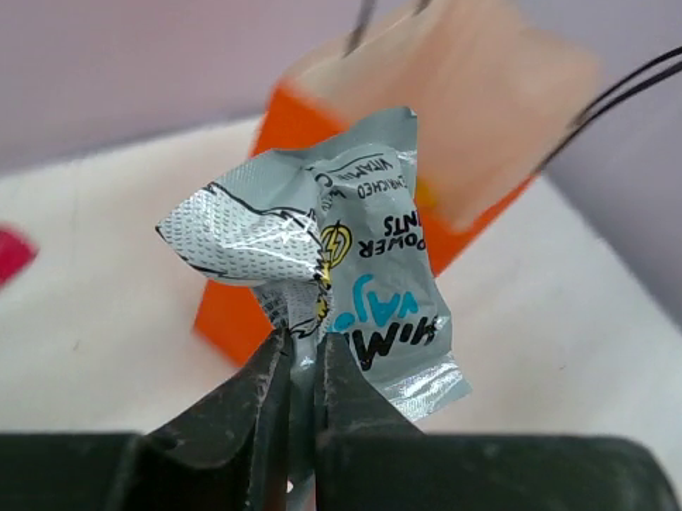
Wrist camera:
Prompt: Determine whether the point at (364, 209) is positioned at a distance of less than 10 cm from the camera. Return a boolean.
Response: False

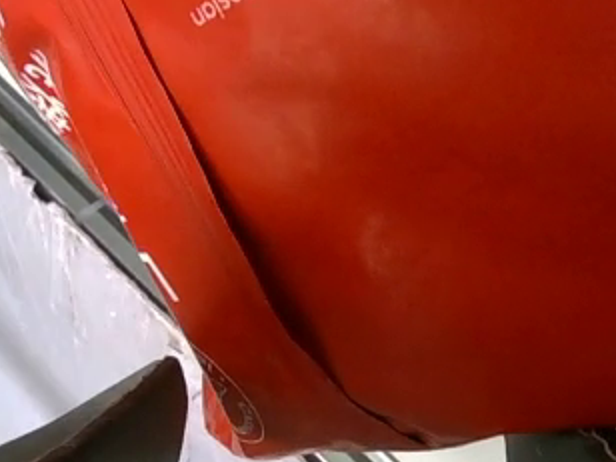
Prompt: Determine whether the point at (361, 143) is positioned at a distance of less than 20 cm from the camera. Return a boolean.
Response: True

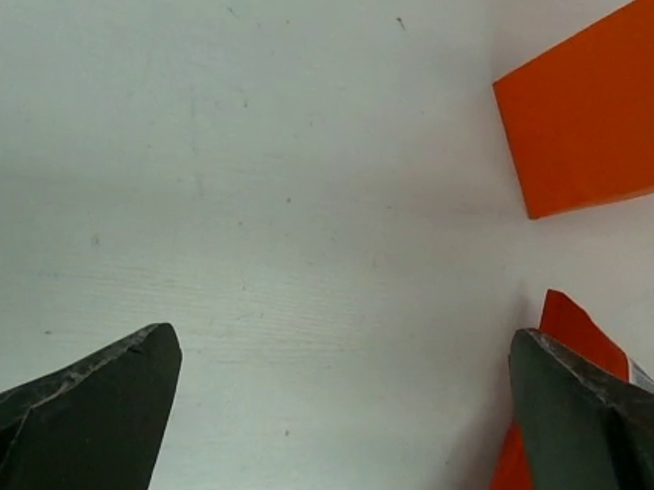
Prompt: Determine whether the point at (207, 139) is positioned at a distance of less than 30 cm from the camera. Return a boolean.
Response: False

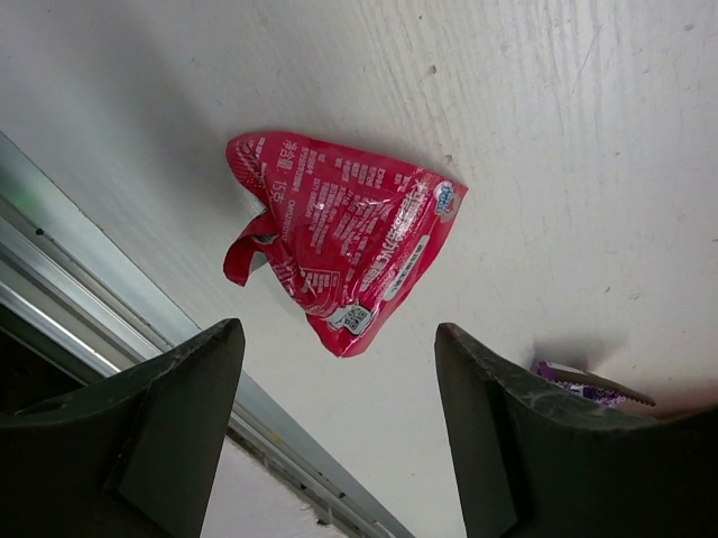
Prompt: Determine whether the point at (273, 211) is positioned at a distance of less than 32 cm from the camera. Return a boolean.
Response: True

